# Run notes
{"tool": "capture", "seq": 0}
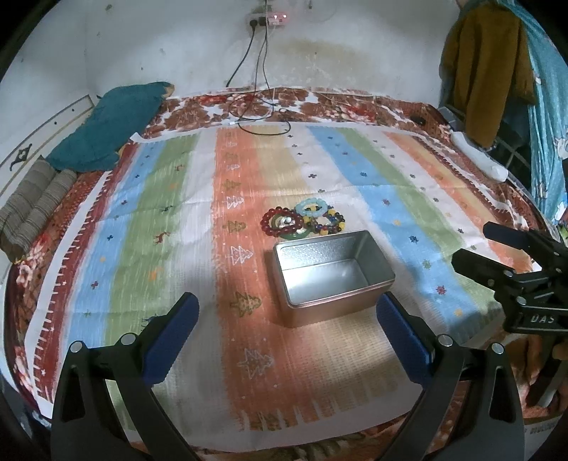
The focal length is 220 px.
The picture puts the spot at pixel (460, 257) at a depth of 0.12 meters.
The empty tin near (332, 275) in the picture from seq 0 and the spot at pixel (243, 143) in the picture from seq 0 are 0.47 meters apart.
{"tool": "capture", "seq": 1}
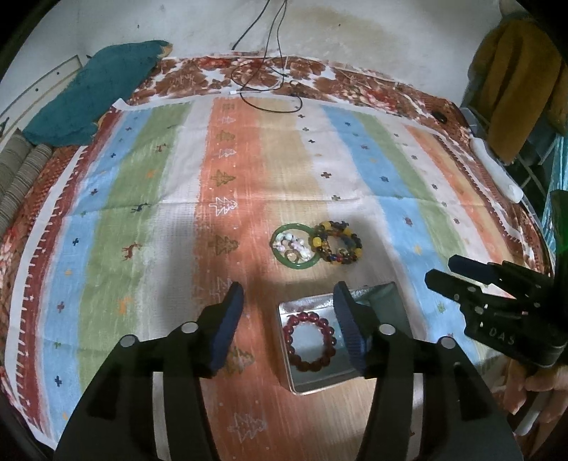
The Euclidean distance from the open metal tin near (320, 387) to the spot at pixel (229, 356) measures 0.10 meters.
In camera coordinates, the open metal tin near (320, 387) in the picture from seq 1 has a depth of 0.16 meters.
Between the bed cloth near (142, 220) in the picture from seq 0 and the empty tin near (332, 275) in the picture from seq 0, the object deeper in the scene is the bed cloth.
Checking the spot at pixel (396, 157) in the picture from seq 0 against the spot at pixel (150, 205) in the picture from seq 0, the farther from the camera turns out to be the spot at pixel (396, 157) in the picture from seq 0.
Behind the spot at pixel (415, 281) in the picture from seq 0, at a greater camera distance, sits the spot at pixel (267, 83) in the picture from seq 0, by 0.57 meters.
